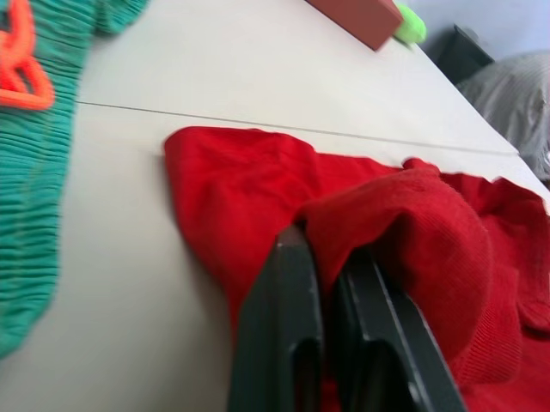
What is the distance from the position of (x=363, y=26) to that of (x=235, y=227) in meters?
0.416

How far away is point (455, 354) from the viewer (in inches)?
2.87

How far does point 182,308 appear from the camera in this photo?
4.31 inches

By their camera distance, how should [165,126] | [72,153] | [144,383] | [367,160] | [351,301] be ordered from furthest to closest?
1. [367,160]
2. [165,126]
3. [72,153]
4. [144,383]
5. [351,301]

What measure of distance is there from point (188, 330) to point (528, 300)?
22.5 centimetres

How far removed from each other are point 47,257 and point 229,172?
78 mm

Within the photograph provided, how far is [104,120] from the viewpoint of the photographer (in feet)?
0.448

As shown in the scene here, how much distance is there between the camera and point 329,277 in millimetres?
65

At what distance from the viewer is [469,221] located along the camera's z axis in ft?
0.233

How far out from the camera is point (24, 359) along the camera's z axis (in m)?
0.080

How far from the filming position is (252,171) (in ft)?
0.504

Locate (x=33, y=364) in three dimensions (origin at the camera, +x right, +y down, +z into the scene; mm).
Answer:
(-58, 38, 80)

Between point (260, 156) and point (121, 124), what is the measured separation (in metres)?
0.067

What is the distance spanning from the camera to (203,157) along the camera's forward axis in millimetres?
149

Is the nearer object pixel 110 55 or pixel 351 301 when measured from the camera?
pixel 351 301

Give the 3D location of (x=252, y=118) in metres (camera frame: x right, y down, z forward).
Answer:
(-0.013, -0.051, 0.198)

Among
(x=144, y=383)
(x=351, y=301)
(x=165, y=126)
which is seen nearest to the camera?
(x=351, y=301)

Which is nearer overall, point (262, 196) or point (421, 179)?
point (421, 179)

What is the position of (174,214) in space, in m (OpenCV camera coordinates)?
(-0.038, 0.003, 0.130)

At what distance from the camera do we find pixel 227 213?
132 mm

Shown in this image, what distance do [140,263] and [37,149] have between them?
0.047m

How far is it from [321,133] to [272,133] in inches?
2.41

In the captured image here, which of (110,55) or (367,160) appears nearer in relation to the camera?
(110,55)
